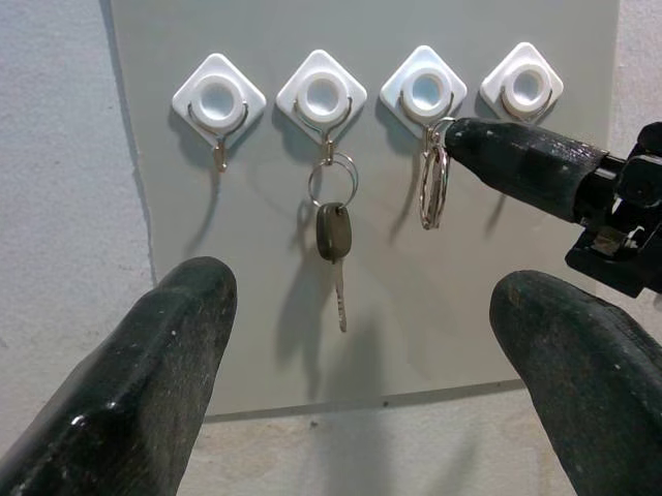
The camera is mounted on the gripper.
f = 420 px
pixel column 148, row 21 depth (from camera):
0.230 metres.
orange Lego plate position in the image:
Not in frame.
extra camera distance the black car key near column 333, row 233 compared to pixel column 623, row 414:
0.180 metres.
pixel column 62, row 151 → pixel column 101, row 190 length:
0.031 metres.
